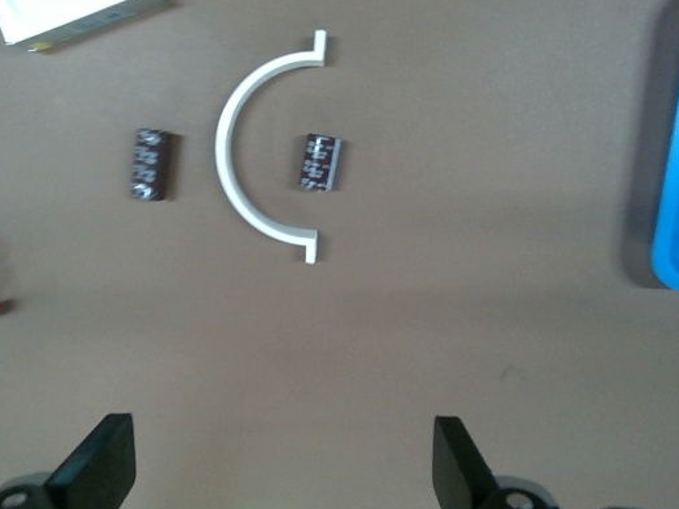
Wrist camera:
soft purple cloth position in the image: no soft purple cloth visible
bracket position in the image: (225,151)
